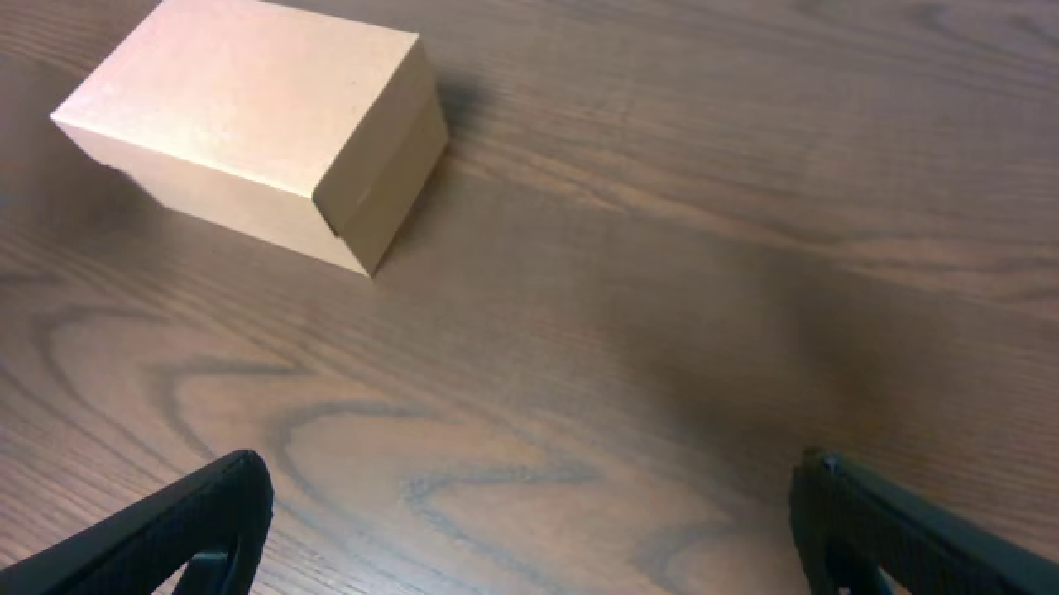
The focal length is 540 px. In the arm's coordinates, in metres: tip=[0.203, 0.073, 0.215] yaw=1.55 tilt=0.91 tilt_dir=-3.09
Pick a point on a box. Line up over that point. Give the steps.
Box: at (258, 108)
Spot straight below the gripper: (559, 545)
Error right in the image ≈ -0.167 m
Error up in the image ≈ 0.226 m
Image right, in the arm's axes = (cos(yaw), sin(yaw)) = (cos(1.55), sin(1.55)) = (0.021, 1.000)
Image up, in the arm's axes = (-sin(yaw), cos(yaw)) = (-1.000, 0.021)
Move = error right × image right + error up × image up = -0.167 × (0.021, 1.000) + 0.226 × (-1.000, 0.021) = (-0.230, -0.162) m
Target = tip + move = (0.203, 0.073) + (-0.230, -0.162) = (-0.027, -0.089) m
Distance to move = √((-0.230)² + (-0.162)²) = 0.281 m
Already lined up (within 0.02 m)? 0.281 ≥ 0.02, so no
